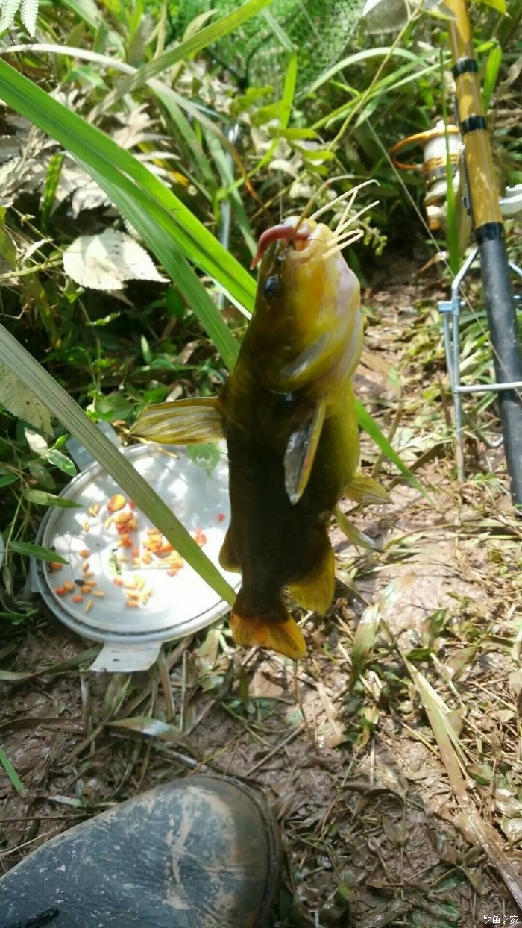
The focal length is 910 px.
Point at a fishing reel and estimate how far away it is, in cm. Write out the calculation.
Location: (435, 168)
Edges: (435, 124), (441, 228)
Apparent size = √((441 − 435)² + (228 − 124)²) = 104 px
Physical size ≈ 7.1 cm
Distance from the camera = focal length × physical size / apparent size = 910 × 7.1 / 104 = 62.1 cm
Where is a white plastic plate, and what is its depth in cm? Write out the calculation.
Location: (134, 556)
Edges: (84, 635), (221, 453)
Apparent size = √((221 − 84)² + (635 − 453)²) = 228 px
Physical size ≈ 17.5 cm
Distance from the camera = focal length × physical size / apparent size = 910 × 17.5 / 228 = 69.8 cm
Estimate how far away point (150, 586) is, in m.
0.690
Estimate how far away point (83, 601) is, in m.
0.674
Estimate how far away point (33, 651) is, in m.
0.657
